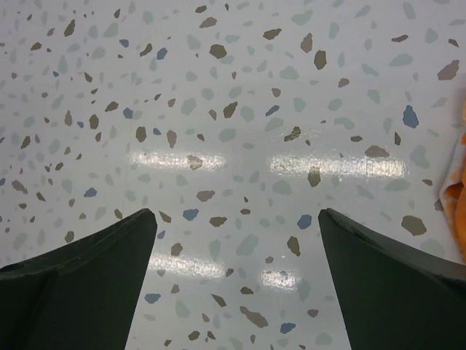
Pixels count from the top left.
Query: Need the left-right offset of the cloth @ (452, 191) wrt the fingertips.
(A) right: 18.3 cm
(B) left: 18.3 cm
Result: A
Query: How far forward must the end effector still travel before its fingertips come level with the cloth @ (452, 191)?
(A) 11.6 cm
(B) 3.6 cm
(C) 2.0 cm
(D) 6.5 cm
Result: D
